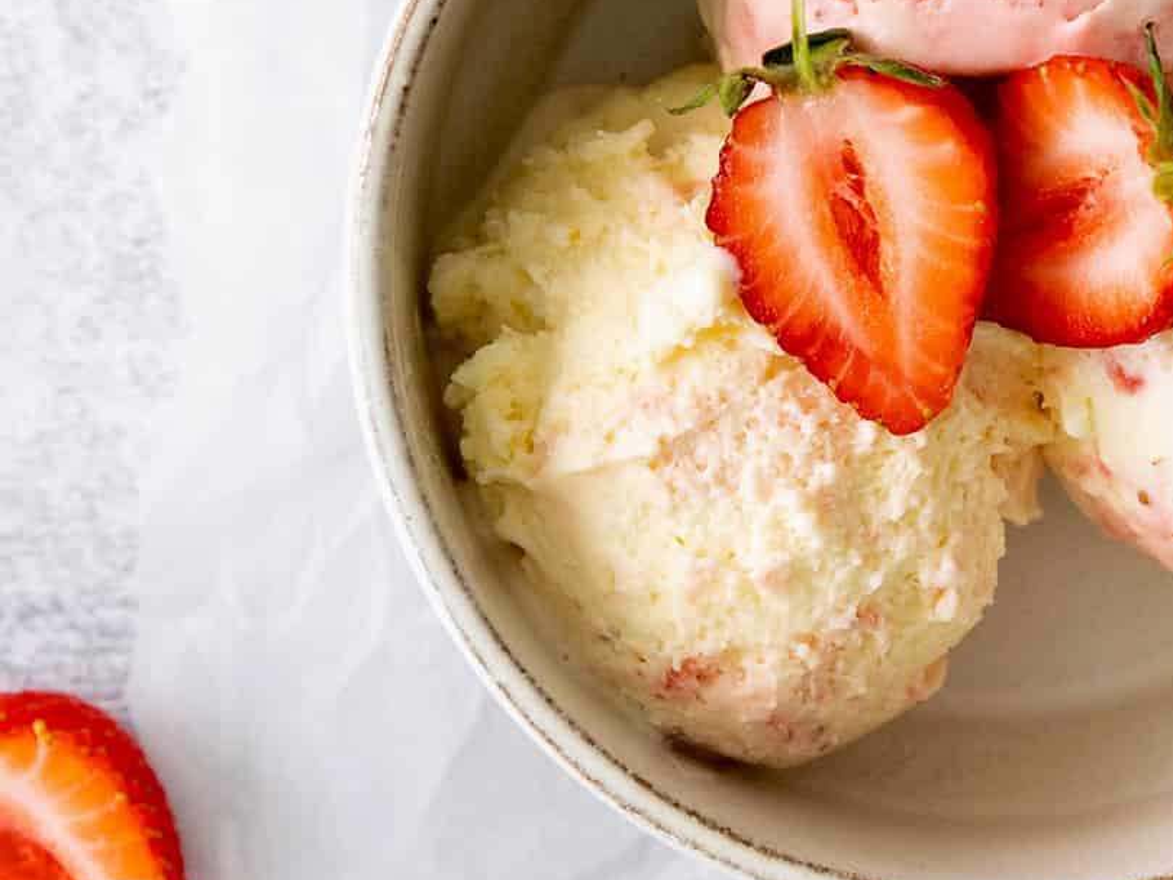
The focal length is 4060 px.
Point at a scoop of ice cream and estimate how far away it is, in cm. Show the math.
Location: (711, 448)
Edges: (498, 180), (911, 703)
Size in pixels = √((911 - 498)² + (703 - 180)²) = 666 px
Physical size ≈ 6.3 cm
Depth = focal length × physical size / size in pixels = 4060 × 6.3 / 666 = 38.4 cm
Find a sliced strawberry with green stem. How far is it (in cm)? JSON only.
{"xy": [856, 216], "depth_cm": 36.6}
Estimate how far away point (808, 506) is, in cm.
37.9
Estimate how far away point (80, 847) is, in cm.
43.0
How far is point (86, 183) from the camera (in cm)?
43.3
